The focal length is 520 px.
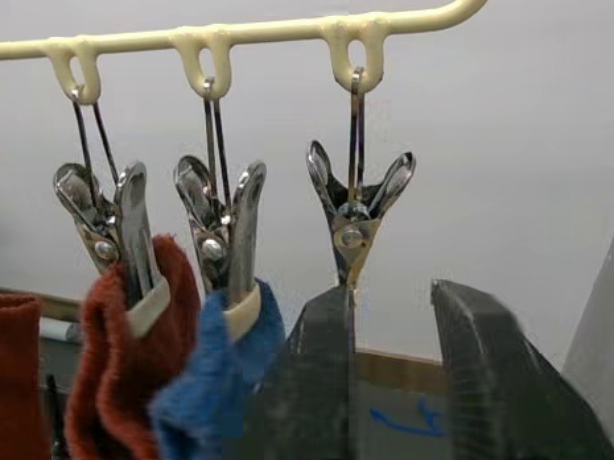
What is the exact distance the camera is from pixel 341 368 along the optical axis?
0.069 m

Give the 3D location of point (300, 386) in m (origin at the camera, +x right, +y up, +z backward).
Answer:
(-0.001, -0.020, -0.067)

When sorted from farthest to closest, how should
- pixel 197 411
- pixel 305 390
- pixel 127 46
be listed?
1. pixel 127 46
2. pixel 197 411
3. pixel 305 390

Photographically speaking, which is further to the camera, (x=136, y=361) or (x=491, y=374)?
(x=136, y=361)

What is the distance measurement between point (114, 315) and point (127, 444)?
0.121 ft

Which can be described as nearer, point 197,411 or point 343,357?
point 343,357

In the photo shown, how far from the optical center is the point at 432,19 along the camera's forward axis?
138mm

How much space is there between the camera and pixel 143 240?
0.168 m

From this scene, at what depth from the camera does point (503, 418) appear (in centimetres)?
6.2

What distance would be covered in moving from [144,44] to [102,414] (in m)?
0.109

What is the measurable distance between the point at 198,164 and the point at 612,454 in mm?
121

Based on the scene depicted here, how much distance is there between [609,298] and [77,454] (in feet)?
3.037

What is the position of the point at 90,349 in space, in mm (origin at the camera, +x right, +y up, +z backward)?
(-64, -36, -157)

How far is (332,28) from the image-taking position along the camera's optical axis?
14.6cm

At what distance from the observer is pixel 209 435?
0.114m

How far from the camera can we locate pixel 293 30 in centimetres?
15.2

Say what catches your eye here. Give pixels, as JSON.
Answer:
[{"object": "end clip", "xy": [358, 203]}]

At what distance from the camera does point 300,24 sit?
15.1cm
